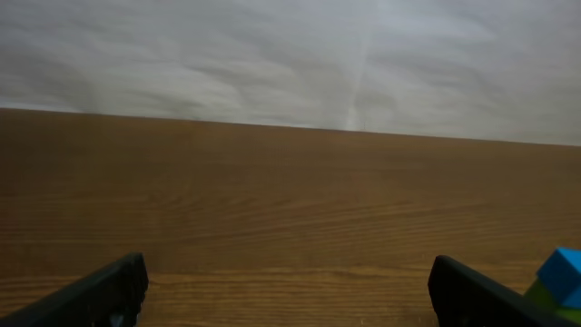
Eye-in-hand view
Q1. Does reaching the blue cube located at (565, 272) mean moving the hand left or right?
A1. right

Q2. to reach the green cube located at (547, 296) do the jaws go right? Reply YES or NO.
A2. YES

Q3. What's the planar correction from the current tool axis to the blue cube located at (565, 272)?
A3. right 7.6 inches, then down 3.2 inches

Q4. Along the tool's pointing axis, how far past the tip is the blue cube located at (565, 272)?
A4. 3.3 inches

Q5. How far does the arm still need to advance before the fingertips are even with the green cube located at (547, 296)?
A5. 3.2 inches

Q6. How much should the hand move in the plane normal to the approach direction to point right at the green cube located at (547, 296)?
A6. right 7.4 inches, then down 4.1 inches

